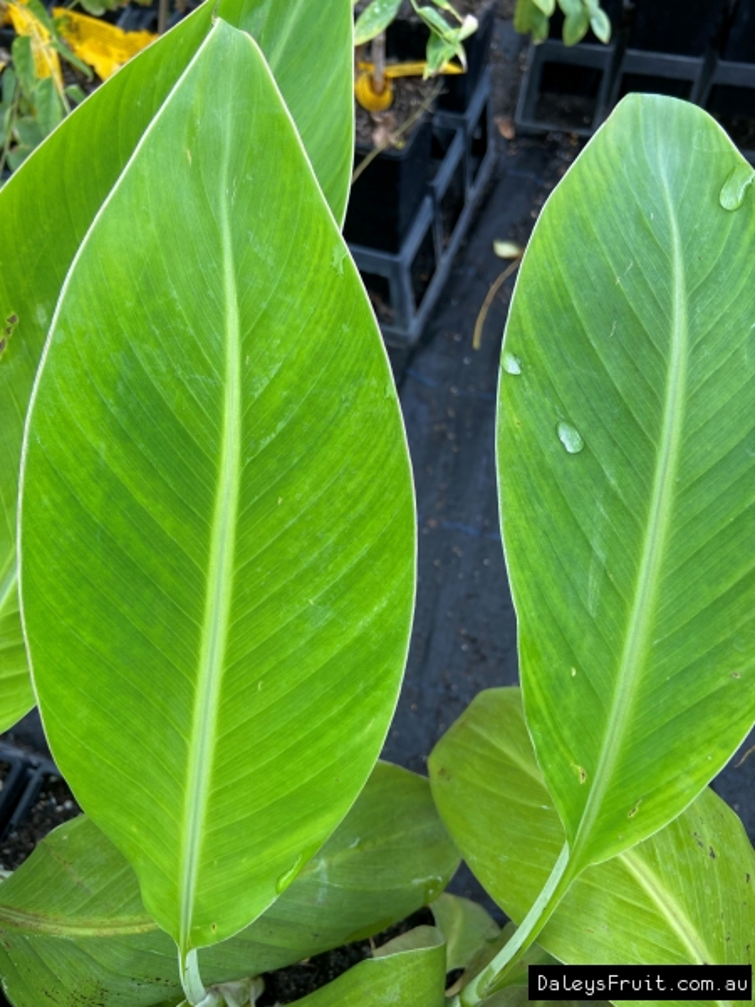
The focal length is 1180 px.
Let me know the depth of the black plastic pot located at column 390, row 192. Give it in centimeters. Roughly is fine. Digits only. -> 74
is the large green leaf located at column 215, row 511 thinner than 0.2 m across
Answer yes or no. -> Yes
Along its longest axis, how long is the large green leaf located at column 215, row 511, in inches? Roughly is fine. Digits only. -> 11
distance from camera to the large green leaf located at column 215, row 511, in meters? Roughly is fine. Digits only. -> 0.36
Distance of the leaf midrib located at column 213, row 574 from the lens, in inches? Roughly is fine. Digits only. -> 14
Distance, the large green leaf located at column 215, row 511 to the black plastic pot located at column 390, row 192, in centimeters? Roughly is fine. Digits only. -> 43
